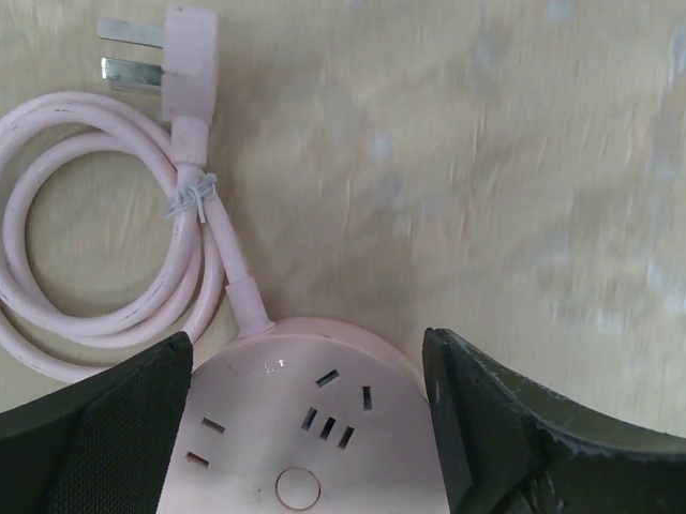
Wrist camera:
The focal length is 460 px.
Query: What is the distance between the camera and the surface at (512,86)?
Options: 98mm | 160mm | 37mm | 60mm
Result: 160mm
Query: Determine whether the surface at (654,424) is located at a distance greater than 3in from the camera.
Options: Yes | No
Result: Yes
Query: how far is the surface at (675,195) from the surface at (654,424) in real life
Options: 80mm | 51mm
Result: 80mm
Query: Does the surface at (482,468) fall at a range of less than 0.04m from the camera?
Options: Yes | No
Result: No
